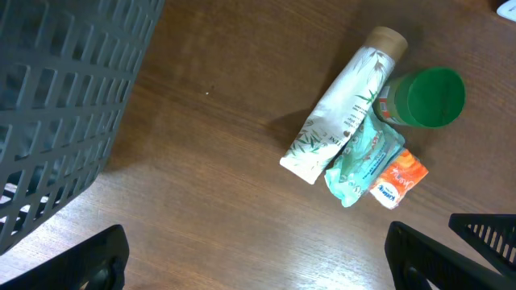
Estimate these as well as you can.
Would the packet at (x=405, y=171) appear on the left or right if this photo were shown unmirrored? Right.
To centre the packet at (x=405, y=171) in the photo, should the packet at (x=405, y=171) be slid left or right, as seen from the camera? Left.
